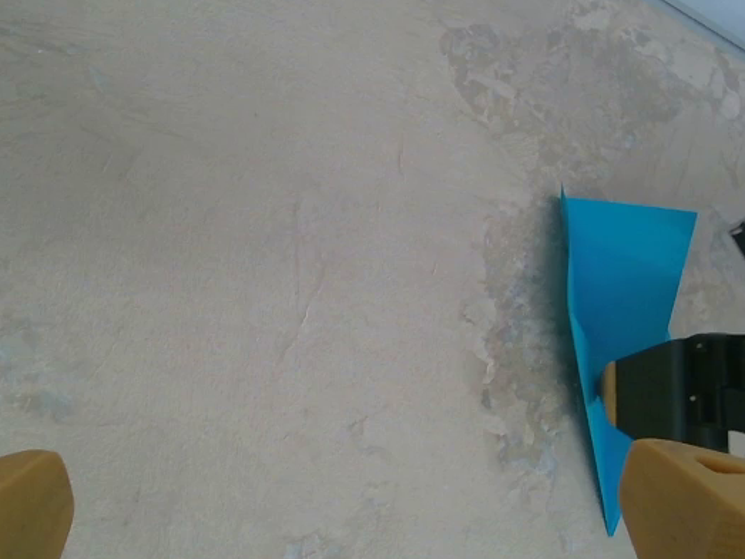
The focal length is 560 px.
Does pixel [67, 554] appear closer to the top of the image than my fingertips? No.
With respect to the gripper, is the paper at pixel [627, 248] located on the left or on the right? I'm going with right.
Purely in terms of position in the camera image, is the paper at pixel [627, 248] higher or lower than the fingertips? In the camera image, the paper at pixel [627, 248] appears higher than the fingertips.
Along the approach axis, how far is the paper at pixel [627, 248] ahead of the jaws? Around 26.8 cm to go.
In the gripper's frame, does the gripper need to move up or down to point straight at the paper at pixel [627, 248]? Go down.
